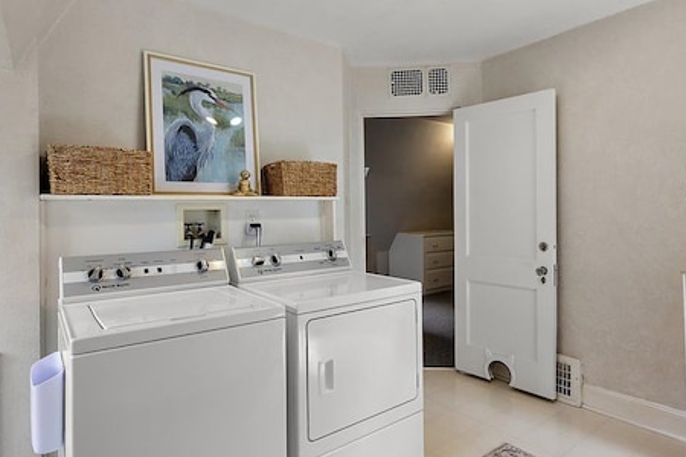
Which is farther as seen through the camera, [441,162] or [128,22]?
[441,162]

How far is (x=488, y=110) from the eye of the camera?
2964 millimetres

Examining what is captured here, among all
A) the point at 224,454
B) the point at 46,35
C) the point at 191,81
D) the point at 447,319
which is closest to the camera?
the point at 224,454

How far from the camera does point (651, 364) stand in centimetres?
234

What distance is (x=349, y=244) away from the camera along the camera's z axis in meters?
3.20

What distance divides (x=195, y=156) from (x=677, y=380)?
9.08ft

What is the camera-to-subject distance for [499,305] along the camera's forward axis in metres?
3.00

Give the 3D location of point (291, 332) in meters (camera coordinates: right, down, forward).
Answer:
(-0.19, 0.40, 1.72)

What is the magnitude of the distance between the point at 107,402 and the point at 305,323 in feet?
2.21

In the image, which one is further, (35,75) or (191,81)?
(191,81)

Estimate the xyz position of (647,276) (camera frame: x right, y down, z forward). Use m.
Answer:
(1.68, 0.26, 2.33)

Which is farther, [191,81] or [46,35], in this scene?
[191,81]

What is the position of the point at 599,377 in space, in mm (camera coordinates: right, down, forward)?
(1551, 892, 2584)

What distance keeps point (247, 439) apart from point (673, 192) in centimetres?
235

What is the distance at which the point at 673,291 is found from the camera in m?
2.23

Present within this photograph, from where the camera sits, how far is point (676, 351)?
2.24 meters

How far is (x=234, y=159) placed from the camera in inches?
94.6

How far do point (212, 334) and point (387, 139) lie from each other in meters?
3.80

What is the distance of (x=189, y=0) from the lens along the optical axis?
89.7 inches

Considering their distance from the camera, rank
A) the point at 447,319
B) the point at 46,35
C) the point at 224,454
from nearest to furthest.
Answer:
the point at 224,454 < the point at 46,35 < the point at 447,319

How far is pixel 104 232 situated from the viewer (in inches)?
81.5

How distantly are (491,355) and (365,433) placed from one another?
1.51 metres

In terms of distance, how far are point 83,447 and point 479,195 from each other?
102 inches
